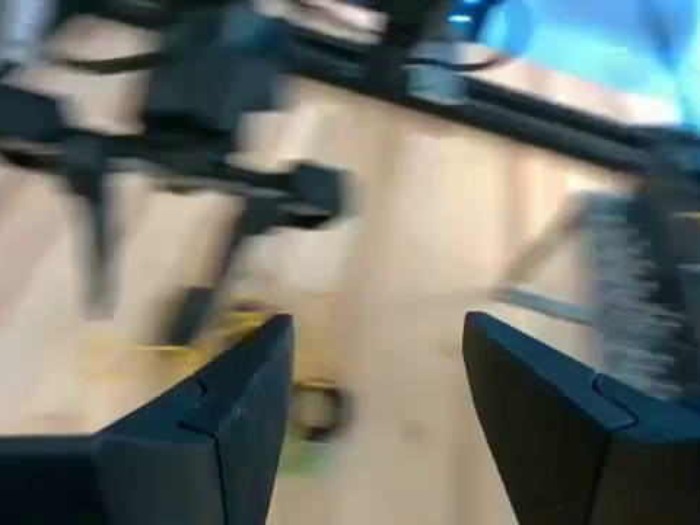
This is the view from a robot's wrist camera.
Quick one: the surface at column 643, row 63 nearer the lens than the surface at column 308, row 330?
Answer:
Nope.
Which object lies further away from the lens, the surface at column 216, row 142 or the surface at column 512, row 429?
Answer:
The surface at column 216, row 142.
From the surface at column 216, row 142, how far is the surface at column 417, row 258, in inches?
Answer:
9.8 inches.
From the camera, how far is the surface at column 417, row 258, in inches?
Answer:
17.1 inches.
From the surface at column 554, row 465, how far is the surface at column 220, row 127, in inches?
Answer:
7.5 inches.
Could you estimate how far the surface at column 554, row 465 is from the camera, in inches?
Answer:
2.9 inches.
